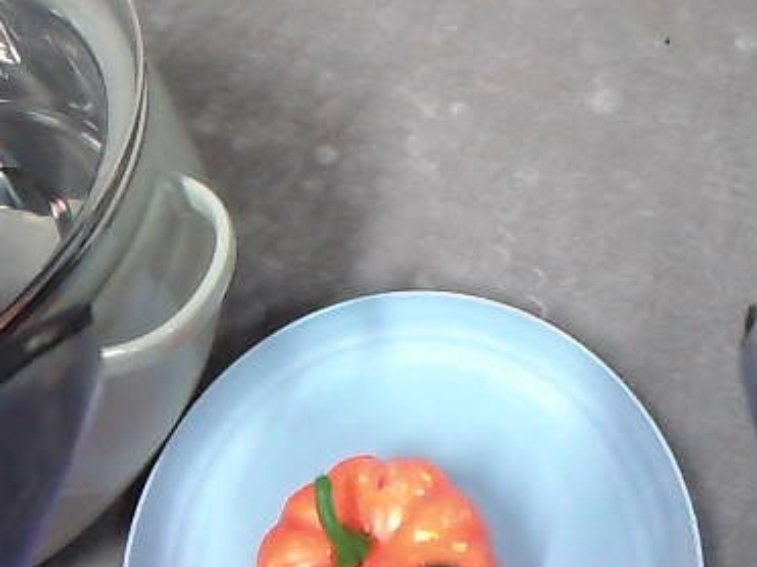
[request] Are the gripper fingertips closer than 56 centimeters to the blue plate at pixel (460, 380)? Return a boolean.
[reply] true
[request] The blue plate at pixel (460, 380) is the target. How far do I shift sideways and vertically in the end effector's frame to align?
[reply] 1.5 centimeters right / 15.1 centimeters down
